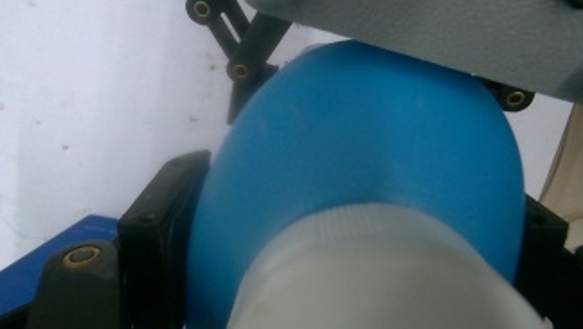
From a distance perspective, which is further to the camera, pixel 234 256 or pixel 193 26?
pixel 193 26

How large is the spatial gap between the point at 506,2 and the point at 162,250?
7.6 centimetres

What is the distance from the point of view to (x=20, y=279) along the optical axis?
9.55 inches

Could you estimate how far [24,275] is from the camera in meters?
0.247

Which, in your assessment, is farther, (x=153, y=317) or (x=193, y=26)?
(x=193, y=26)

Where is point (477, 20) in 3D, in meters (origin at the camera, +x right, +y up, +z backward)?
(0.030, 0.023, -0.063)

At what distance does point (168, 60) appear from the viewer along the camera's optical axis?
31.6cm

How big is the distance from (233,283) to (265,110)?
0.107 ft

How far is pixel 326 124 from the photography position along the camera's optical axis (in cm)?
6.9

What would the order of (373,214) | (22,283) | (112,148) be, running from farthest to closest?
(112,148), (22,283), (373,214)

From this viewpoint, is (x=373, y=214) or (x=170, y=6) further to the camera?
(x=170, y=6)

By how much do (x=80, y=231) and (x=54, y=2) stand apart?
0.614 feet

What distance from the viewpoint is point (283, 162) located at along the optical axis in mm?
70

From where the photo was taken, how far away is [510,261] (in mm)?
75

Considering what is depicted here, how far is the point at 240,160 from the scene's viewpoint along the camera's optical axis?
73 millimetres

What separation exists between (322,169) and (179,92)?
11.08 inches

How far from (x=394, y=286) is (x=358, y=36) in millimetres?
37

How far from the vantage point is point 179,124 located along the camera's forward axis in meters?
0.330

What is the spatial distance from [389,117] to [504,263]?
3.6 centimetres

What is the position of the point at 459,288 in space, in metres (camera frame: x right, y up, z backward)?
(0.020, -0.015, -0.047)

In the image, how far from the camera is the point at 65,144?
1.102 feet

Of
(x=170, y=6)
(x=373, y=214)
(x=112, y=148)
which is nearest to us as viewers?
(x=373, y=214)

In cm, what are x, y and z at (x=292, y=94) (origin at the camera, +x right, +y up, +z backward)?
(0.0, 1.3, -7.2)
